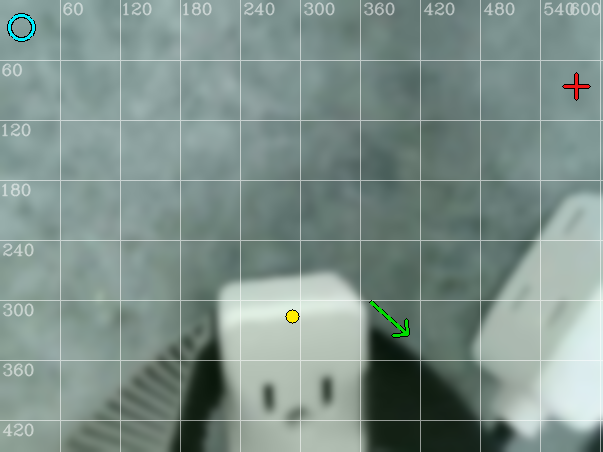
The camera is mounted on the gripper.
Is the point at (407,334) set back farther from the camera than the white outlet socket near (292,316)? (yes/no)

Yes.

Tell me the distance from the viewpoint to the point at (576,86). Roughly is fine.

Somewhere near 139 millimeters.

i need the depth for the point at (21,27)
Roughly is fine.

The camera is 108 millimeters from the point at (21,27).

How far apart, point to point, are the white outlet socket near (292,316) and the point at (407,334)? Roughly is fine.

Around 49 millimeters, point to point.

